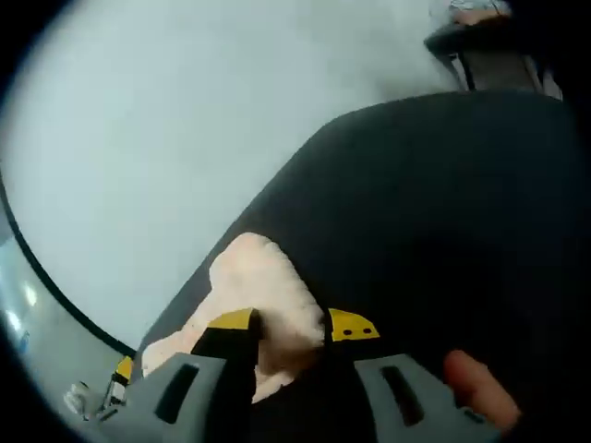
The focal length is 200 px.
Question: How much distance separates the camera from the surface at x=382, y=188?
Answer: approximately 15.1cm

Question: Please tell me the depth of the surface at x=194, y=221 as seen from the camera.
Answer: approximately 46.2cm

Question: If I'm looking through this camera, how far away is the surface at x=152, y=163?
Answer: approximately 37.6cm

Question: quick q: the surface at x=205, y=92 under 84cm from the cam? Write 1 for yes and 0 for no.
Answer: 1

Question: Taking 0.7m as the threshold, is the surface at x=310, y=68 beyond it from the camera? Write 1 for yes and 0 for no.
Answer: 0

